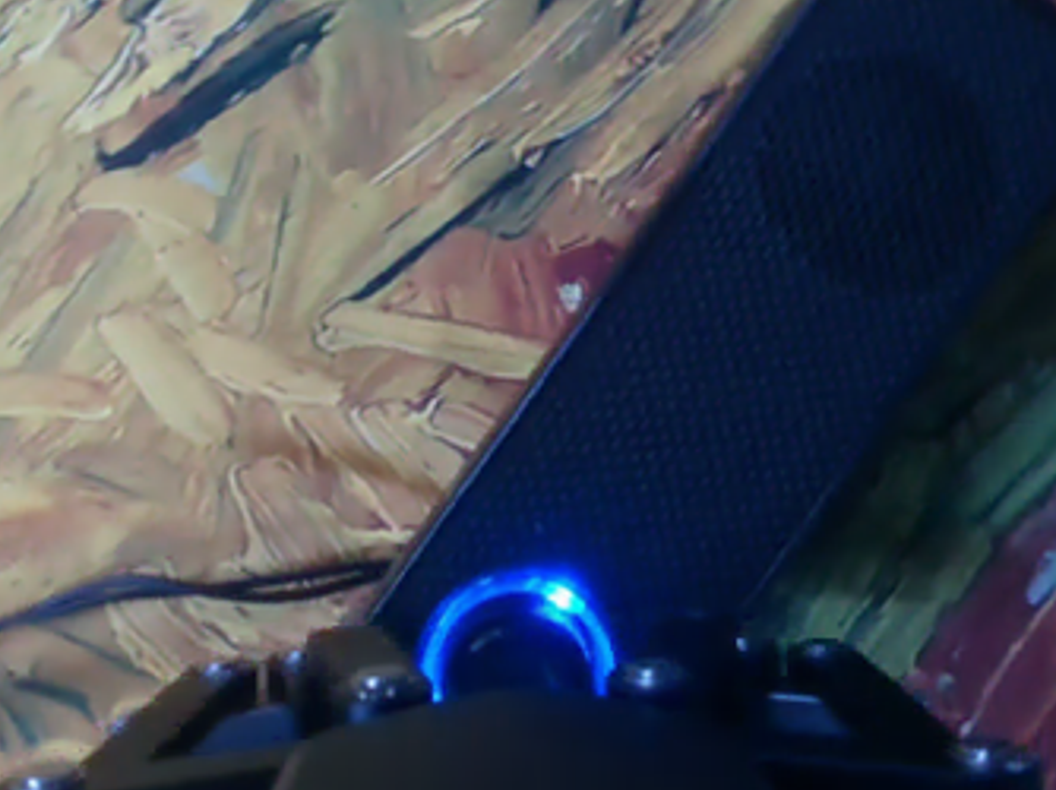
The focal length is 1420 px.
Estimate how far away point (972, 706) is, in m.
0.315
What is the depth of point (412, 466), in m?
0.320
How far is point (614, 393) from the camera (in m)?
0.263
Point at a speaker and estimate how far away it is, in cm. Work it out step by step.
Pixel: (890, 159)
Opposite edges: (624, 256), (878, 439)
Apparent size = sqrt((878 - 624)^2 + (439 - 256)^2) = 313 px
Physical size: about 5.8 cm
Depth = focal length * physical size / apparent size = 1420 * 5.8 / 313 = 26.3 cm
